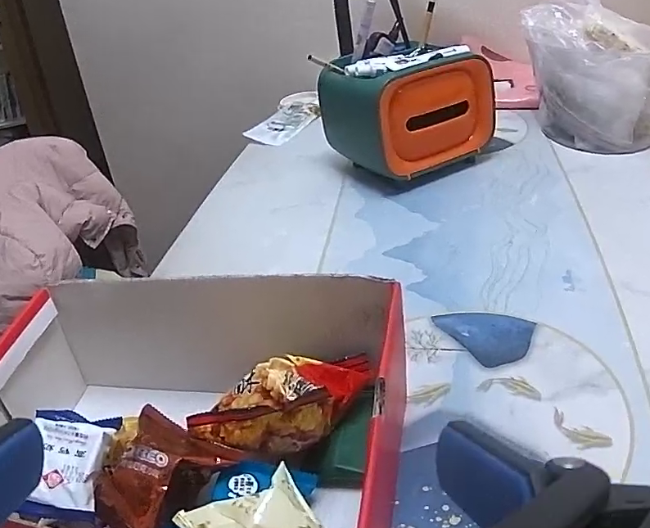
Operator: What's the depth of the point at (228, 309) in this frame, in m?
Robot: The depth is 0.434 m.
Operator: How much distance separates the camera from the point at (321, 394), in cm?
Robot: I'd say 35.1 cm.
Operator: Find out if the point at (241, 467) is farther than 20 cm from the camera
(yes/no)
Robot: yes
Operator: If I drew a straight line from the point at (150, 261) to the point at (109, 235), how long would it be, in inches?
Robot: My estimate is 13.5 in.
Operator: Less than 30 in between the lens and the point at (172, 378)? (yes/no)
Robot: yes
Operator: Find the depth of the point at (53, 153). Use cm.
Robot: 109.7 cm, roughly.
